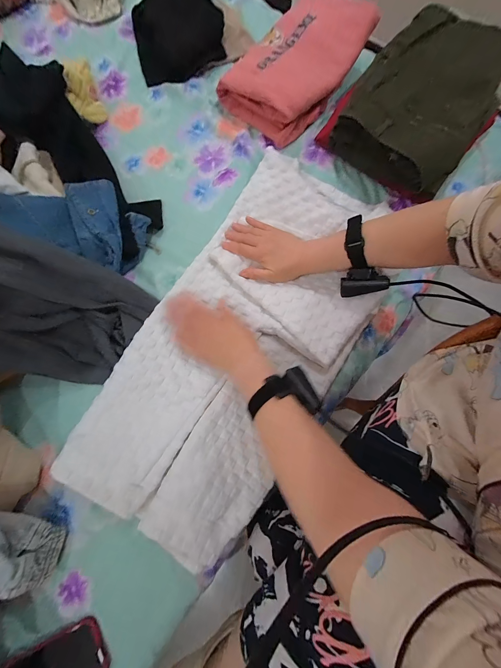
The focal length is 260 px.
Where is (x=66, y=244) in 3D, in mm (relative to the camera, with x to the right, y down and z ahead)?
(-306, -148, 435)

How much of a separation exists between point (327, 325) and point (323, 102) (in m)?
0.493

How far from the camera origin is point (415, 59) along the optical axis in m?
0.495

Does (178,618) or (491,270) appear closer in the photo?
(491,270)

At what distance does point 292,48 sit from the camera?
538mm

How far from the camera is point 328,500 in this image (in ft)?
0.806

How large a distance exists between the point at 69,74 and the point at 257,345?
0.657m

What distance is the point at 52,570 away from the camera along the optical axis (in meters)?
0.379

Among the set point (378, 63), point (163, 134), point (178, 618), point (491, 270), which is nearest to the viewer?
point (491, 270)

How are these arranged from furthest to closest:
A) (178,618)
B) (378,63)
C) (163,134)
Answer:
(163,134) > (378,63) > (178,618)

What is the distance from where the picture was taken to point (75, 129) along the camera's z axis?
1.675 ft

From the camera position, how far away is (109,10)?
640mm

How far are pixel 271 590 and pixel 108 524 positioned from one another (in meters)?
0.270

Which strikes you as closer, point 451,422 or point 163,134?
point 451,422

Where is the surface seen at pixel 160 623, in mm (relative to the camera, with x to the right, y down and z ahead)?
(-136, 438, 396)

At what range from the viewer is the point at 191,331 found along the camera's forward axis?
448 millimetres

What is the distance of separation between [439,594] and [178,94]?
881 mm

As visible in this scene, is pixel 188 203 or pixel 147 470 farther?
pixel 188 203

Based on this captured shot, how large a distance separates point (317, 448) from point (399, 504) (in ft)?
0.281

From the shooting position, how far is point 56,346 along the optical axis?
1.362 feet

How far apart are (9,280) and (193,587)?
0.522m

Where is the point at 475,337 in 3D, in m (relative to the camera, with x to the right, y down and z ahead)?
(0.347, 0.006, 0.402)

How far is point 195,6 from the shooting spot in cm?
55.2
